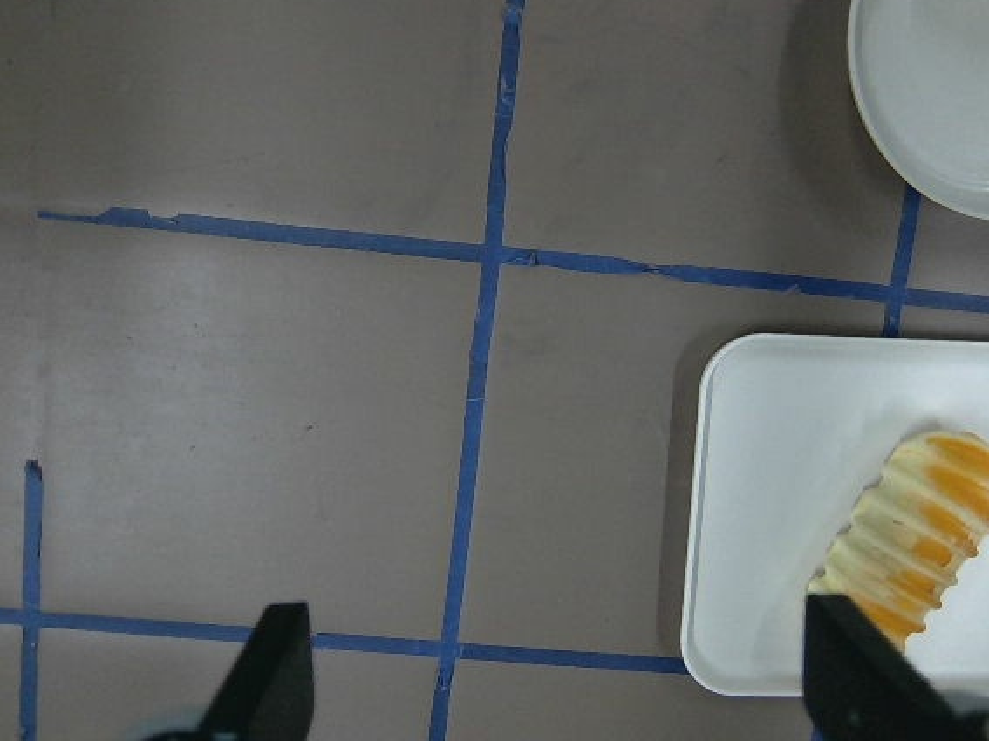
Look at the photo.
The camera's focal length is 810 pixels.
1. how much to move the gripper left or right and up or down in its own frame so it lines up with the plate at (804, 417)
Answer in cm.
right: 17.2, down: 3.4
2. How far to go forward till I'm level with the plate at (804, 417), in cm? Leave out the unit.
32.0
